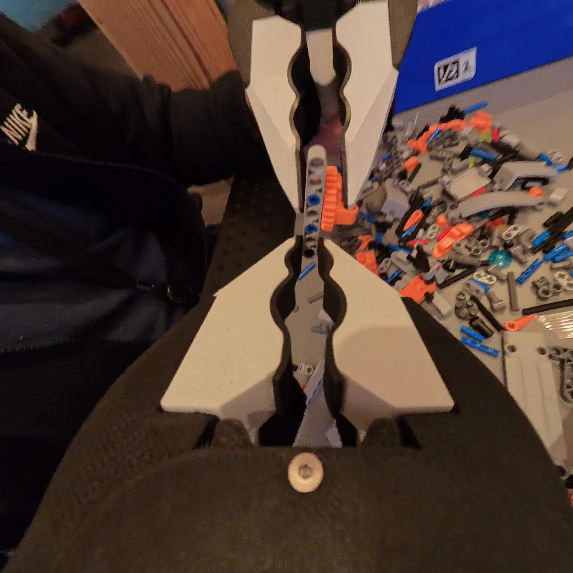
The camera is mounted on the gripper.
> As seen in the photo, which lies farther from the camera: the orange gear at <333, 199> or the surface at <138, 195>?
surface at <138, 195>
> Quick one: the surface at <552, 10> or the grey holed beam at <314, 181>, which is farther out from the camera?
surface at <552, 10>
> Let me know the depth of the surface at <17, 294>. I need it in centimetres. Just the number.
24.4
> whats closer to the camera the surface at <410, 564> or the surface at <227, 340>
surface at <410, 564>
